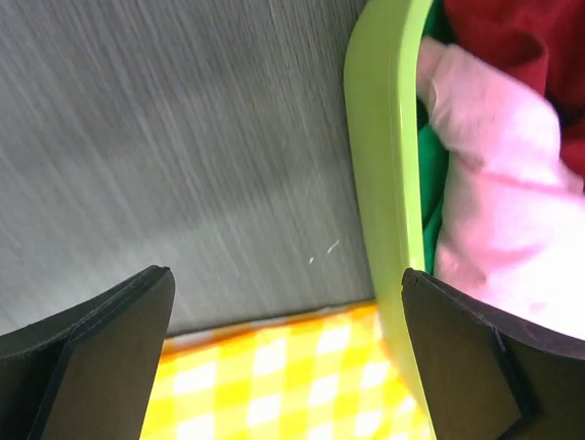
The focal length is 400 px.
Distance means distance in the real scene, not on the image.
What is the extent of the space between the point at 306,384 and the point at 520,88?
0.242m

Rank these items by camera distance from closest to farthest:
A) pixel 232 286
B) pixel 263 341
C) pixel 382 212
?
pixel 382 212 → pixel 232 286 → pixel 263 341

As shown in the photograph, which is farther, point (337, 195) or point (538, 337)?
point (337, 195)

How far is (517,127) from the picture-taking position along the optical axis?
0.576 ft

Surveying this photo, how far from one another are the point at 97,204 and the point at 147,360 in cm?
9.9

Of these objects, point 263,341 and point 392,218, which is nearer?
point 392,218

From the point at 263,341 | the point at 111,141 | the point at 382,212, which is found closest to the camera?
the point at 111,141

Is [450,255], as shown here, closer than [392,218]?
No

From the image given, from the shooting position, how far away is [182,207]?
0.210 m

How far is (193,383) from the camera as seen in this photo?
251 mm

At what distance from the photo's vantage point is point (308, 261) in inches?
10.25

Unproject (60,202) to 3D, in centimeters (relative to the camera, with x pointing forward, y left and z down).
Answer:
(18.2, 10.7, -0.8)

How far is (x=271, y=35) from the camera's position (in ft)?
0.654

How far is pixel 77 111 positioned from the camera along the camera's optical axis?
17.3 centimetres

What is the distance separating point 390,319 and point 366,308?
0.084ft

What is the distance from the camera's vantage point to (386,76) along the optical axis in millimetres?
164

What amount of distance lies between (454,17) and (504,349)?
0.175 m

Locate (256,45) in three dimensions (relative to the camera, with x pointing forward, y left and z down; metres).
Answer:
(0.198, 0.018, -0.086)

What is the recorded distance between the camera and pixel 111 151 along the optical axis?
7.28 inches

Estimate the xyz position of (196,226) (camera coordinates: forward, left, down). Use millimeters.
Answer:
(217, 52, 3)

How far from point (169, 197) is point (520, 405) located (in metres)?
0.176

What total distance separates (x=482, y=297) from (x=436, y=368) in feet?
0.386

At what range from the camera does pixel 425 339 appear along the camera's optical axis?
0.402 ft
